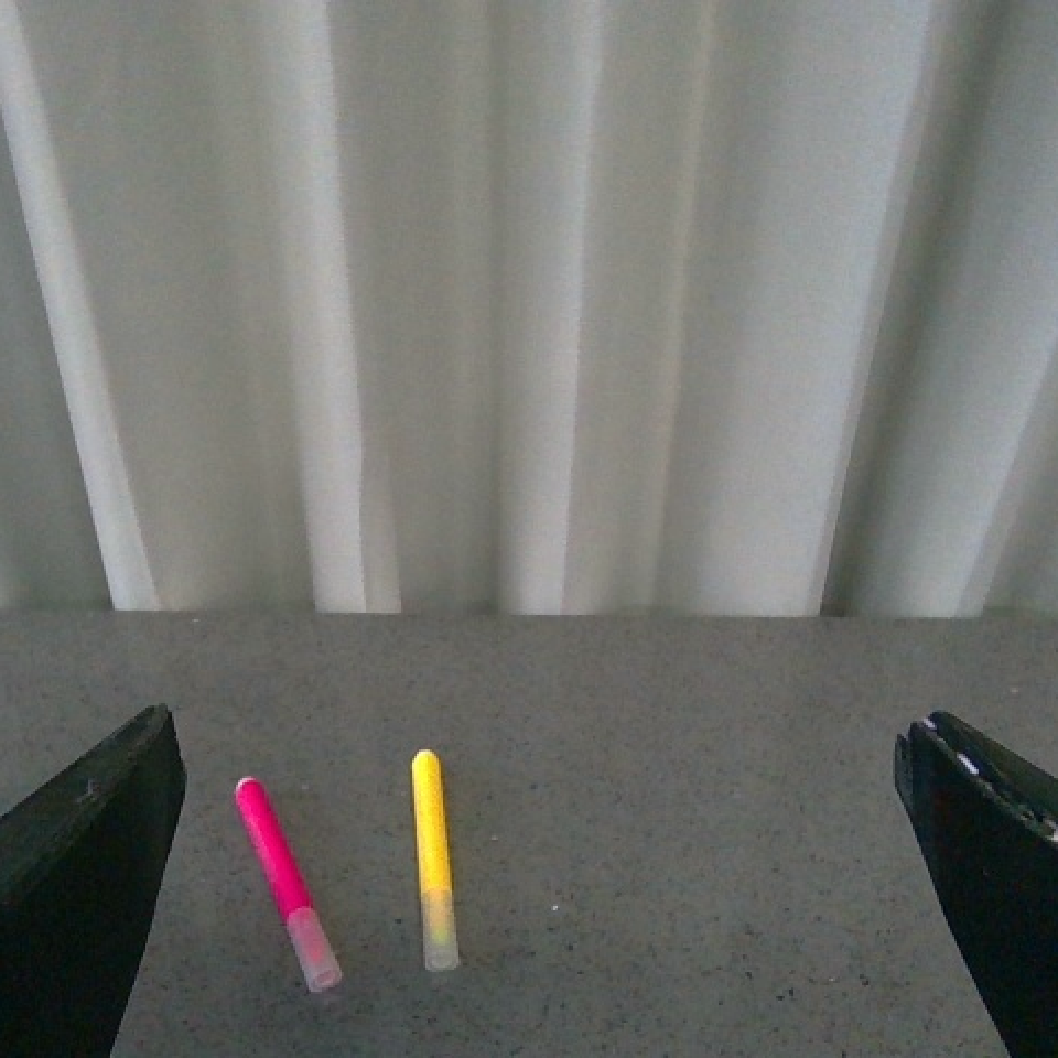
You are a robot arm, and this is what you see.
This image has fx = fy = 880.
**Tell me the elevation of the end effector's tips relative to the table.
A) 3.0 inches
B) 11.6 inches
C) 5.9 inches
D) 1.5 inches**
B

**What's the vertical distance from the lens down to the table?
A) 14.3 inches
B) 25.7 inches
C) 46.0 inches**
A

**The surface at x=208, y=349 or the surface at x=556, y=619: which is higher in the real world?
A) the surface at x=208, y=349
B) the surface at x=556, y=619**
A

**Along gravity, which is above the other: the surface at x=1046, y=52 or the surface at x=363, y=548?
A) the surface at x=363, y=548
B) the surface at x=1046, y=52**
B

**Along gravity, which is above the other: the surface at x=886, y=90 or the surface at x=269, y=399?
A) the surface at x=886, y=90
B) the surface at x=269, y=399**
A

